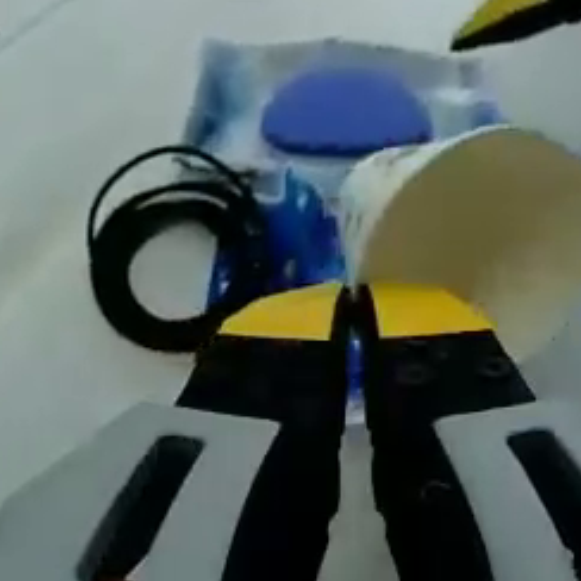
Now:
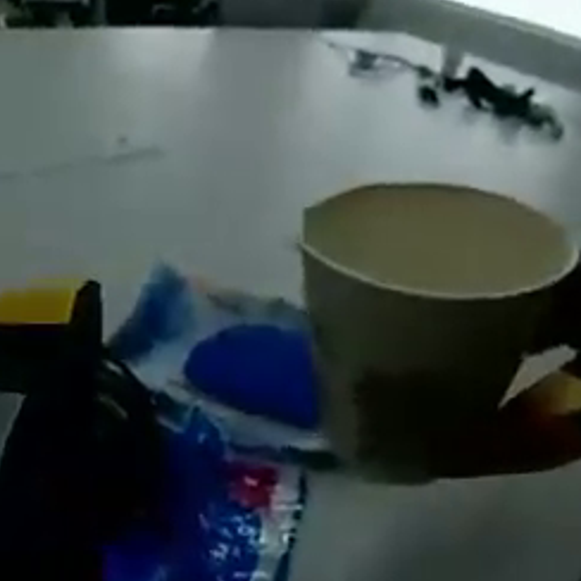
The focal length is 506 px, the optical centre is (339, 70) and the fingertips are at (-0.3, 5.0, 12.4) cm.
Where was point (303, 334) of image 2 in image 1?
[364, 64]
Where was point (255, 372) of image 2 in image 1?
[335, 112]
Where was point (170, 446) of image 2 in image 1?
[273, 221]
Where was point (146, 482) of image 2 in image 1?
[261, 266]
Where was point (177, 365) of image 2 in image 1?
[254, 135]
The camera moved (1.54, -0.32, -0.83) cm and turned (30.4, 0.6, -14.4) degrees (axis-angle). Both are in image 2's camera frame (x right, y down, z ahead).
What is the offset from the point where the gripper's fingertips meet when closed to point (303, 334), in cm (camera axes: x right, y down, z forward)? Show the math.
In image 1: (364, 64)
Lens distortion: too large to triangulate
Depth ≈ 32.2 cm
Right of the camera ≈ -2.5 cm
Down from the camera ≈ 18.7 cm
Offset = (right, down, depth) - fingertips = (-2.5, 18.7, 32.2) - (-0.3, 5.0, 12.4) = (-2.2, 13.7, 19.8) cm
Between the fingers? no
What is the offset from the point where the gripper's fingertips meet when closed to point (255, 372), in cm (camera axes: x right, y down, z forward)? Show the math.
In image 1: (335, 112)
Lens distortion: too large to triangulate
Depth ≈ 27.8 cm
Right of the camera ≈ -5.3 cm
Down from the camera ≈ 19.3 cm
Offset = (right, down, depth) - fingertips = (-5.3, 19.3, 27.8) - (-0.3, 5.0, 12.4) = (-5.0, 14.3, 15.4) cm
Between the fingers? no
